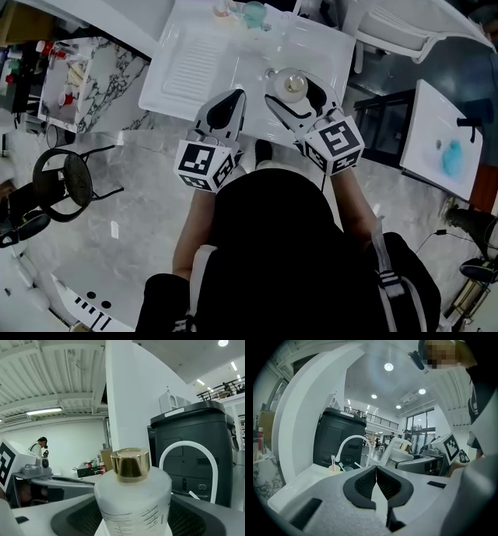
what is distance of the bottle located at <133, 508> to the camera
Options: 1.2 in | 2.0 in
2.0 in
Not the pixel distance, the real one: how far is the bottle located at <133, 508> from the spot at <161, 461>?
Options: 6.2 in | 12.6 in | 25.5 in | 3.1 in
12.6 in
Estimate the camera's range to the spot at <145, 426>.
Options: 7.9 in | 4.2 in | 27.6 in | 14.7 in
27.6 in
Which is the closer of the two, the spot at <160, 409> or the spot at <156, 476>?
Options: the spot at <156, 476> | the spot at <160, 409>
the spot at <156, 476>
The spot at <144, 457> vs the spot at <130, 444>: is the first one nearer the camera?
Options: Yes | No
Yes
